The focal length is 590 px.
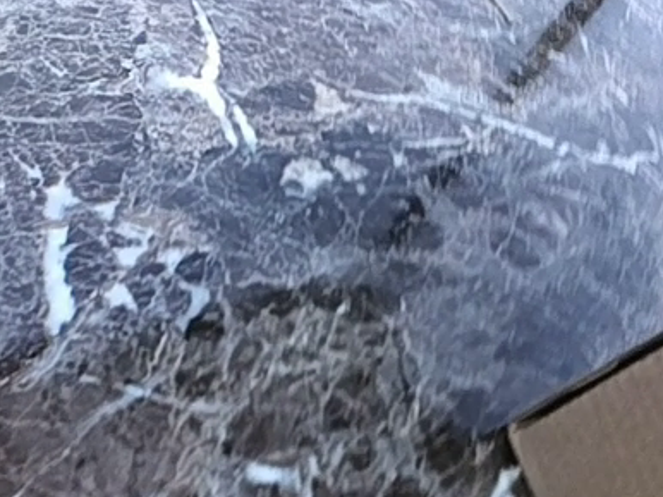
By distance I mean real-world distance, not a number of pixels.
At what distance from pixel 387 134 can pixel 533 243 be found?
60 mm

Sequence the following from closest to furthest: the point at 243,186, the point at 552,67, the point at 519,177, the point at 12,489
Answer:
the point at 12,489 → the point at 243,186 → the point at 519,177 → the point at 552,67

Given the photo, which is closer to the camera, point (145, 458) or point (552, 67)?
point (145, 458)

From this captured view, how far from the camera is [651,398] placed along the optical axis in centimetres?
10.0

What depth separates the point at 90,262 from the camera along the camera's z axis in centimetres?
12.4

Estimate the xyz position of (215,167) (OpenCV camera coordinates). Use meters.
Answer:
(-0.030, -0.021, 0.152)

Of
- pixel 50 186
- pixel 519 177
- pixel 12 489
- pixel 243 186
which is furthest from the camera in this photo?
pixel 519 177

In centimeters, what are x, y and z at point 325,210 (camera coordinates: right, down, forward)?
(-0.2, -1.0, 15.9)

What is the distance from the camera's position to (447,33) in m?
0.246

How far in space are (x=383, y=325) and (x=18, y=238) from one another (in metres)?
0.090

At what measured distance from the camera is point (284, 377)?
126mm

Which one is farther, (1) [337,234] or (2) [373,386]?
(1) [337,234]

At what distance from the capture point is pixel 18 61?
5.82 inches

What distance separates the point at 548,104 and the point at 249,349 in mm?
189

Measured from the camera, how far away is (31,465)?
0.314ft

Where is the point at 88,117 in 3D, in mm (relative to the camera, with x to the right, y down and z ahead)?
(-65, -35, 146)

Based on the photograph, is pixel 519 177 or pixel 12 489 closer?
pixel 12 489

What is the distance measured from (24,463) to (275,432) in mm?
52

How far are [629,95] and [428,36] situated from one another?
0.477 ft

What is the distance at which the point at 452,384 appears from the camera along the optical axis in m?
0.142

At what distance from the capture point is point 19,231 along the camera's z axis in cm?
12.1

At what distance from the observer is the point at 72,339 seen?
113 millimetres
